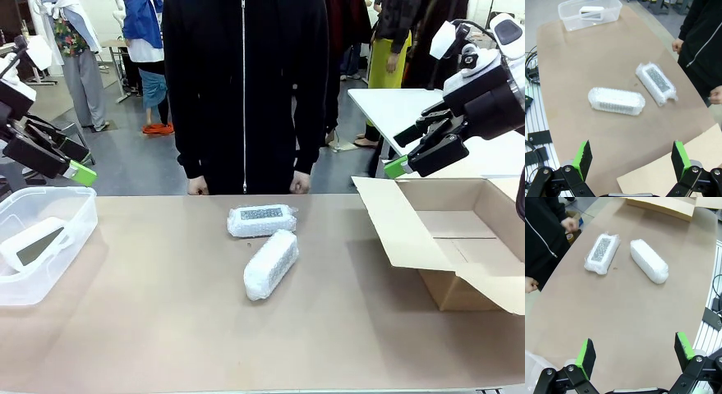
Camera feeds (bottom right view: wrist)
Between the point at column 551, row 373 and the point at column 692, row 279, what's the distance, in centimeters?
53 cm
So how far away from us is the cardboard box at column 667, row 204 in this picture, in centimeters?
50 cm
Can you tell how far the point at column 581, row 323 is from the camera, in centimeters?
48 cm
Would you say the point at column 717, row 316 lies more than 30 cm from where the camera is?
yep
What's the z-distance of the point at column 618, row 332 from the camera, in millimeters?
465 mm
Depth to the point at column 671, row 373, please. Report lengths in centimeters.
40 cm
